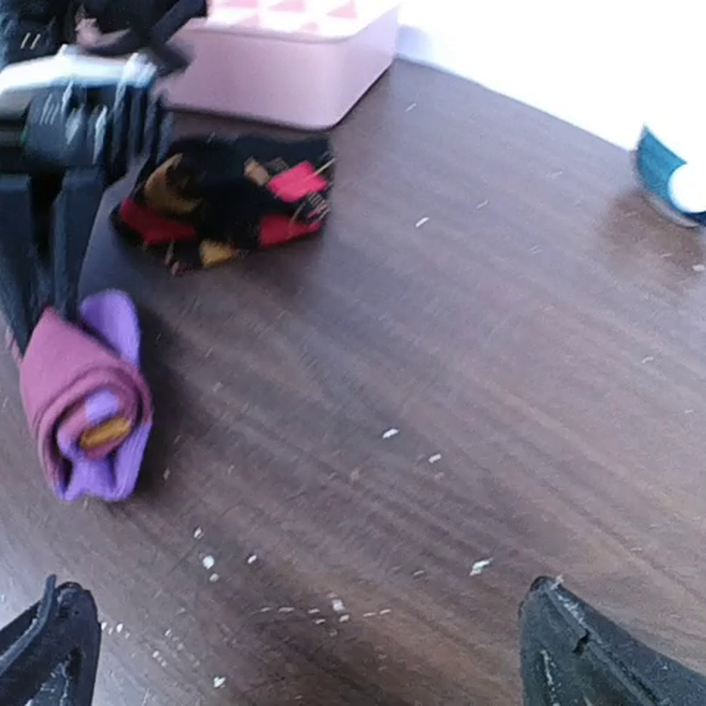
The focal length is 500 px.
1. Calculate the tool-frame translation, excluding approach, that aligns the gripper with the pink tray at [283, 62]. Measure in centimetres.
Left by 1.4 cm; up by 14.9 cm
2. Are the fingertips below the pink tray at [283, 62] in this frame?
Yes
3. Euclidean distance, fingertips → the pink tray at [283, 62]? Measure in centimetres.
About 35.1 cm
